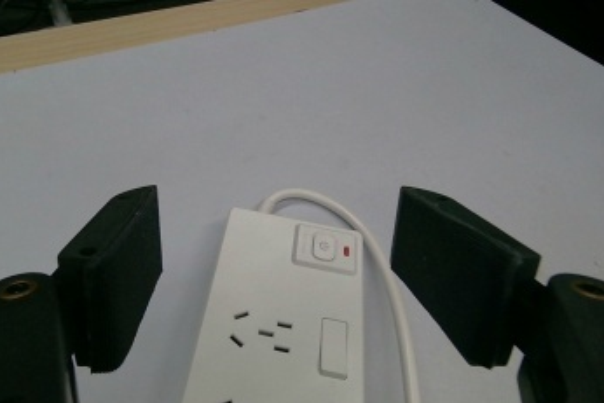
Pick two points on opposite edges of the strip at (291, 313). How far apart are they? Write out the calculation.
Actual size ≈ 8.5 cm
Edges: (205, 313), (362, 313)
Size in pixels = 362 - 205 = 157 px
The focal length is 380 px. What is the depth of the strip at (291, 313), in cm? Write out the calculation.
Distance from the camera = focal length · actual size / size in pixels = 380 · 8.5 / 157 = 20.6 cm
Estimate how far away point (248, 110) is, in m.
0.336
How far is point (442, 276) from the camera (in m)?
0.089
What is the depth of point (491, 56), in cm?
42.8
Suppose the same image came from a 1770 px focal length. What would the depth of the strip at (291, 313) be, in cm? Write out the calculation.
Distance from the camera = focal length · actual size / size in pixels = 1770 · 8.5 / 157 = 95.8 cm
